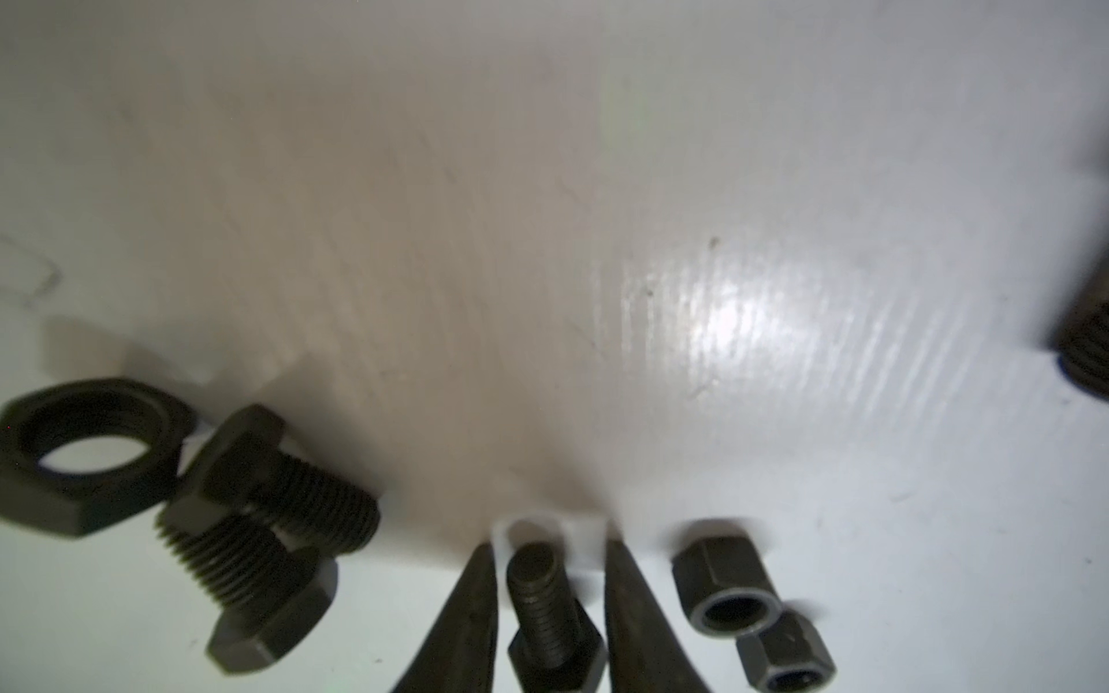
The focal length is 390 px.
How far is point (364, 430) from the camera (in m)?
0.07
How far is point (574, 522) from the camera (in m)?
0.09
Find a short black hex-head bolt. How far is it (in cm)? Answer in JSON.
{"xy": [556, 648], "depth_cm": 9.1}
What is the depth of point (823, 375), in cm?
6.7
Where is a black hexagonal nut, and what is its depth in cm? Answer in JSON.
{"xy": [98, 503], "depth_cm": 5.8}
